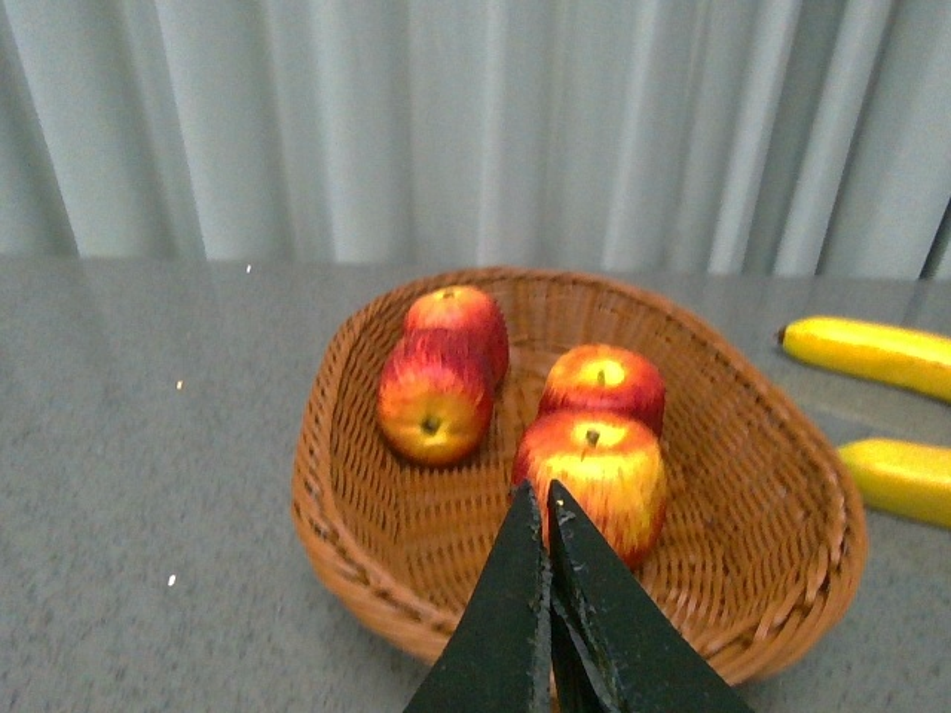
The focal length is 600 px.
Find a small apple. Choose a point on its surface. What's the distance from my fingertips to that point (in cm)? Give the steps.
Where the fingertips would meet: pixel (526, 490), depth ≈ 10.2 cm
Small apple: pixel (605, 378), depth ≈ 30.4 cm
Ahead = object depth - fingertip depth = 30.4 - 10.2 = 20.2 cm
Right of the fingertips ≈ 5.8 cm
Down from the fingertips ≈ -1.5 cm
Total distance = √(ahead² + right² + down²) = √(20.2² + 5.8² + (-1.5)²) = 21.1 cm
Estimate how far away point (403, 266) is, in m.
0.660
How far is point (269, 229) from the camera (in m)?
0.681
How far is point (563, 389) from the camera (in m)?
0.306
